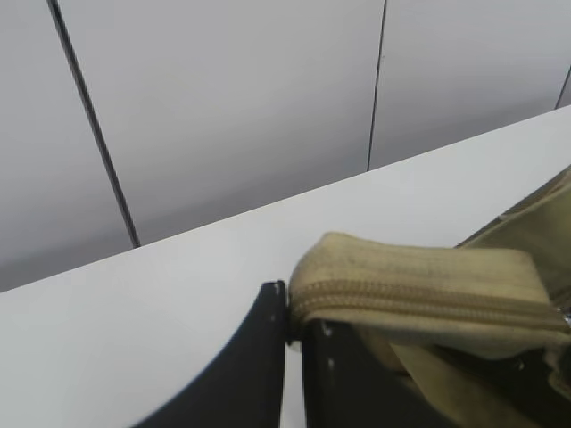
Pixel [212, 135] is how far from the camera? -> That's 529 millimetres.
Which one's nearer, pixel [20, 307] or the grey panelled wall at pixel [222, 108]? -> Pixel [20, 307], it seems.
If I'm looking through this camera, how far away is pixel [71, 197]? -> I'd estimate 488 millimetres.
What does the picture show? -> A tan fabric item with a dark opening lies on a white table in front of a grey panelled wall, with dark gripper fingers at the bottom edge.
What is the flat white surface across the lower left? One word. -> Table
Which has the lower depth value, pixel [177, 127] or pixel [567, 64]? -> The nearer one is pixel [177, 127].
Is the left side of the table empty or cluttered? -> Empty
